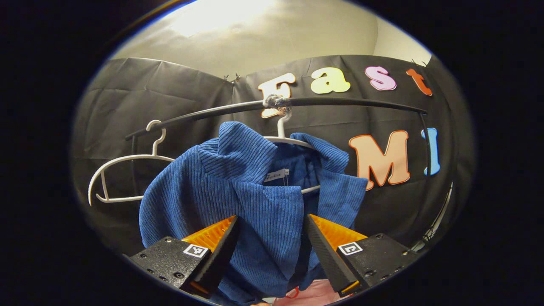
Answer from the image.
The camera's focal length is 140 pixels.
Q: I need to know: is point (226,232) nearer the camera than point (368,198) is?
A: Yes.
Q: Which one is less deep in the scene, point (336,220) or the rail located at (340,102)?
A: Point (336,220) is the nearer one.
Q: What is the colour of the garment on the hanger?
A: The garment is blue.
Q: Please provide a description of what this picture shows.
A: A gripper with two jaws is positioned in front of a ribbed garment on a hanger, with an empty hanger on the same dark rail and colourful letters on the dark backdrop behind.
